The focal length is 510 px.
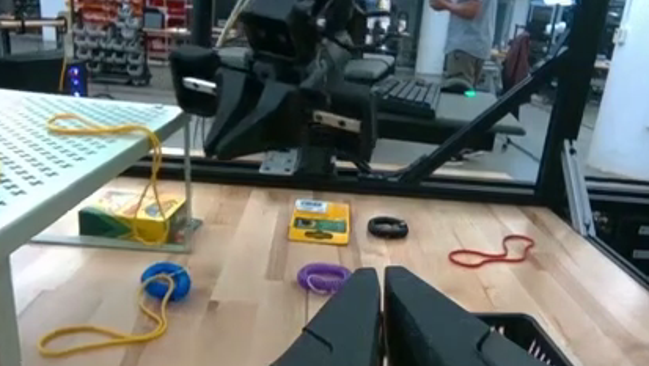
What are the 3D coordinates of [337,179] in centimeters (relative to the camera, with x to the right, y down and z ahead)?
(2.0, -0.4, 78.9)

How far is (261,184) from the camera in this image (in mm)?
786

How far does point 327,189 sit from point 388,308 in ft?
2.269

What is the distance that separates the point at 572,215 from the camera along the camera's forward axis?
0.720 meters

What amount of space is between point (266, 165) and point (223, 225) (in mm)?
198

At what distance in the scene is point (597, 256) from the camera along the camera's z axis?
0.618 metres

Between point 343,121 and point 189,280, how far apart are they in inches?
8.09

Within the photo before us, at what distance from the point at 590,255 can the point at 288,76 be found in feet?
1.472

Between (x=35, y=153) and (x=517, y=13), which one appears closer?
(x=35, y=153)

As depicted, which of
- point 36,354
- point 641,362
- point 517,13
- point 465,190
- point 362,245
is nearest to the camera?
point 36,354

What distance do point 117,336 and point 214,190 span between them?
1.207ft

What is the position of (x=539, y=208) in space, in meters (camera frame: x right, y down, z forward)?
(0.336, 0.039, 0.784)

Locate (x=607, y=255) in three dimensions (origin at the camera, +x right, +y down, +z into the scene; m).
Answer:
(0.356, 0.091, 0.625)

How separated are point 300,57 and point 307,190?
1.250 ft

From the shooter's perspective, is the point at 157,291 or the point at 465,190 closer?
the point at 157,291

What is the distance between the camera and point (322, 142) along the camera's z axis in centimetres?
43.3

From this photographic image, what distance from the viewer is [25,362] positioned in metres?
0.359

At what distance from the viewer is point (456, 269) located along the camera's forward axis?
0.559 metres

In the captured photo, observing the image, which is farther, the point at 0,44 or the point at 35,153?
the point at 0,44

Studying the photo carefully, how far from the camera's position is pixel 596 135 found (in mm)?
3841

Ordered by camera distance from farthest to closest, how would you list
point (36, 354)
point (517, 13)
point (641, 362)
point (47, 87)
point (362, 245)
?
point (47, 87), point (517, 13), point (362, 245), point (641, 362), point (36, 354)

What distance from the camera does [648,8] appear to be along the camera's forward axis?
347.9 centimetres

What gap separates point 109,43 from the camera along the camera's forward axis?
413.3 cm
